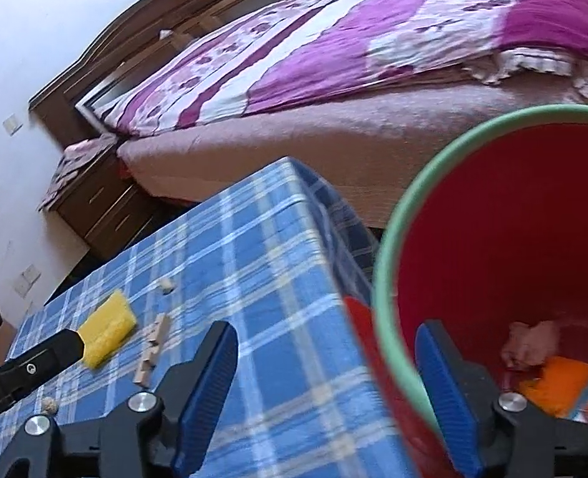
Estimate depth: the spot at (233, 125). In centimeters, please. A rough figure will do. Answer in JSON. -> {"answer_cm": 105}
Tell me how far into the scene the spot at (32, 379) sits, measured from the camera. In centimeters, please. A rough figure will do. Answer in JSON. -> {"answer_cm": 15}
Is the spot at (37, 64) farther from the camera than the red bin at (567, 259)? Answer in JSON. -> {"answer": true}
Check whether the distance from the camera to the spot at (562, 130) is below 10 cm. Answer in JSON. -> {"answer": false}
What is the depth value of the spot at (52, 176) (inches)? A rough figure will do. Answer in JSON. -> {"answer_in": 69}
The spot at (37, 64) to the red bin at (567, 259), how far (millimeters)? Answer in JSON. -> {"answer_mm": 2342}
